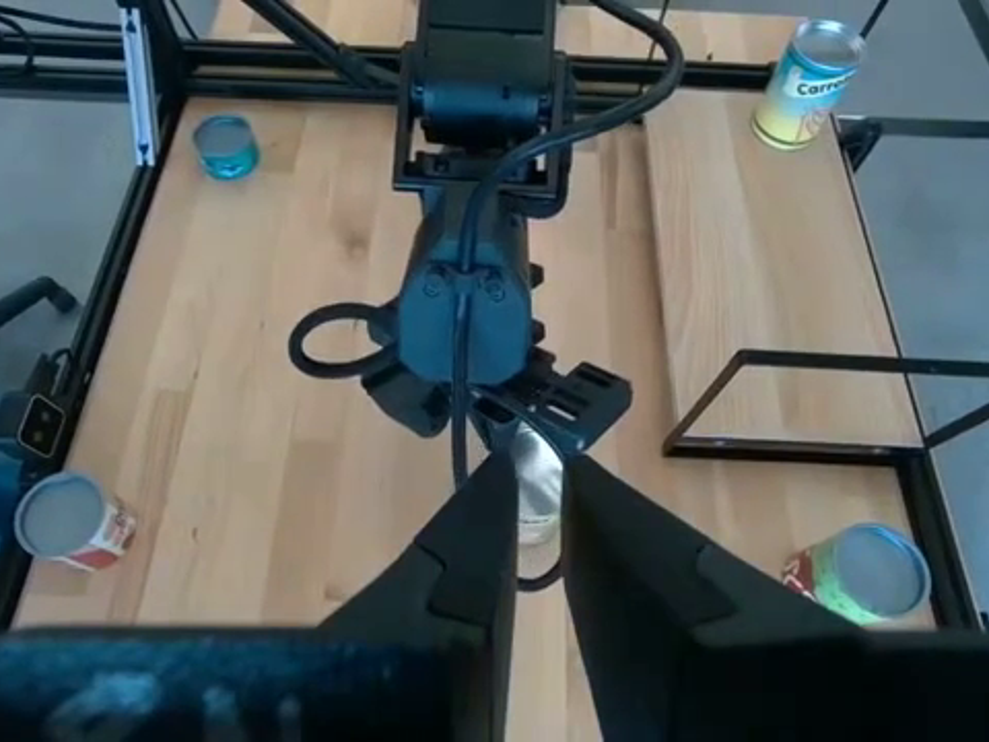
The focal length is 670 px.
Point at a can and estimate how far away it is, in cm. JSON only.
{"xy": [825, 50], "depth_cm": 60.8}
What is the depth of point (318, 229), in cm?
68.4
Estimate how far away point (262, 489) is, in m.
0.559
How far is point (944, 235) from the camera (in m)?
1.779
